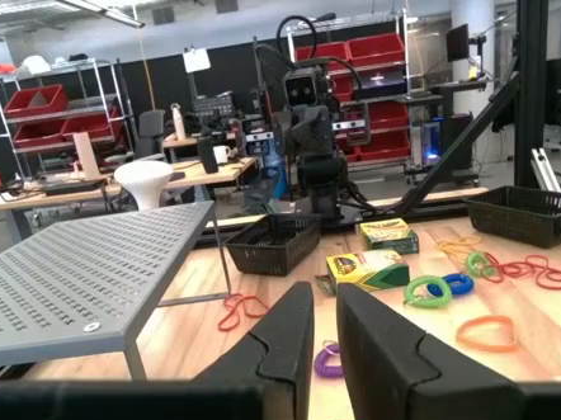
Query: What's the approach-axis offset to the purple coil at (329, 372) from the fingertips in cm? Return JSON.
Result: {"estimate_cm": 22.4}
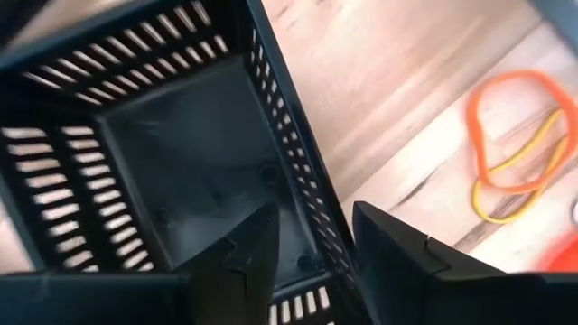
Query: What's the approach-axis offset to the black basket at (157, 140) from the fingertips in cm? Return JSON.
Result: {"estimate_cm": 5.7}
